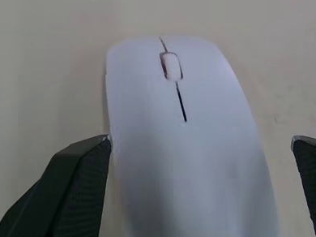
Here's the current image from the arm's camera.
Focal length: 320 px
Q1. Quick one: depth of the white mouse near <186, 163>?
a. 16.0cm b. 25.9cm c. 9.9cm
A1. c

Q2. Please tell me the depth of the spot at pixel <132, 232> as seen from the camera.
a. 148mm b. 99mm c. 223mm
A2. b

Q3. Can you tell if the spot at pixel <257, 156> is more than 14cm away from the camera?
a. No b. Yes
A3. a

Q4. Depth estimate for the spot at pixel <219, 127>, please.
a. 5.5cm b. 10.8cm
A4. b

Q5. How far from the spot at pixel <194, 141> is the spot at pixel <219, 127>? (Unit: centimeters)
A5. 1.1cm

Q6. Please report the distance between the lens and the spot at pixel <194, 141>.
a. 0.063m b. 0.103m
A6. b

